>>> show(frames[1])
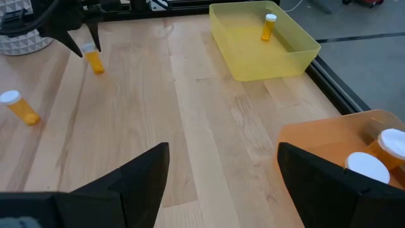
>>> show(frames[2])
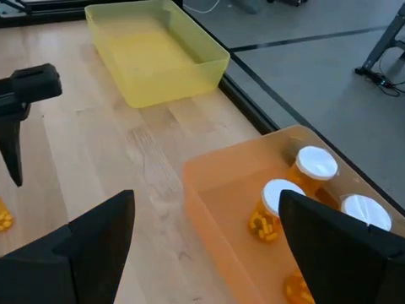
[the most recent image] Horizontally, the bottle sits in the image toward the right.
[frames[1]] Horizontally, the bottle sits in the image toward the left.
